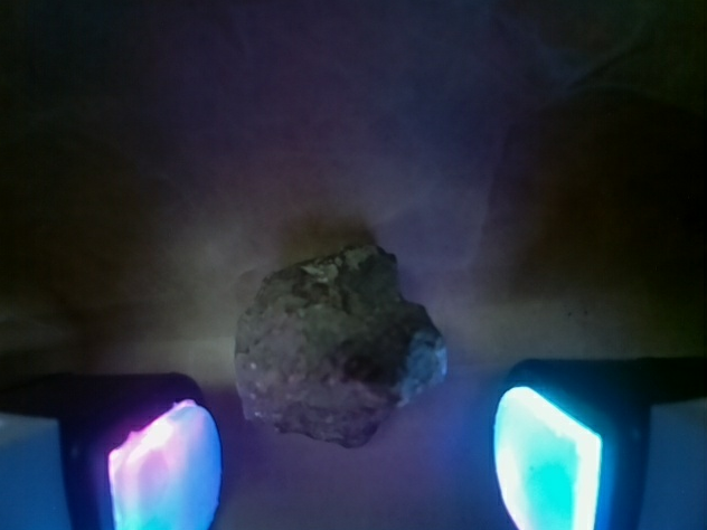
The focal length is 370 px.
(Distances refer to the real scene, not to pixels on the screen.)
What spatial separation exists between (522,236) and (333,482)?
0.061m

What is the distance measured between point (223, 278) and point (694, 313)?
3.87 inches

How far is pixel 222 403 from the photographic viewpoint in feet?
0.254

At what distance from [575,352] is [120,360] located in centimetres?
9.9

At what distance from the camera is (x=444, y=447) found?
0.238 feet

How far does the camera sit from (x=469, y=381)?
0.075m

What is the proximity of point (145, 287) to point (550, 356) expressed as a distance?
85mm

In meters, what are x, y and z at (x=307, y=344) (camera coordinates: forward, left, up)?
(0.052, 0.007, -0.011)

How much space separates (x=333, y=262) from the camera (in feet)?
0.206

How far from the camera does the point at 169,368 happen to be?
3.15 inches

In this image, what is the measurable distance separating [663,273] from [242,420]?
0.093 m

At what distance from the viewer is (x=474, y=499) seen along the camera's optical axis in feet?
0.230

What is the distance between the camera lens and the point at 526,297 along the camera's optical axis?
7.6 centimetres

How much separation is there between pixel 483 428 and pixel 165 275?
0.235 feet

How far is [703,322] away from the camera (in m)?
0.072

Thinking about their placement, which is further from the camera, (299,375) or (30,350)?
(30,350)

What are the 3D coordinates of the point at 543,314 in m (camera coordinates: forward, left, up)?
(0.075, -0.039, -0.010)

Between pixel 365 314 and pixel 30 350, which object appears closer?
pixel 365 314

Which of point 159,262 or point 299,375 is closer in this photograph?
point 299,375

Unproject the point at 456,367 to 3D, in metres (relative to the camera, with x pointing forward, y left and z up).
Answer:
(0.075, -0.021, -0.021)

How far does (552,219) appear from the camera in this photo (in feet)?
0.223
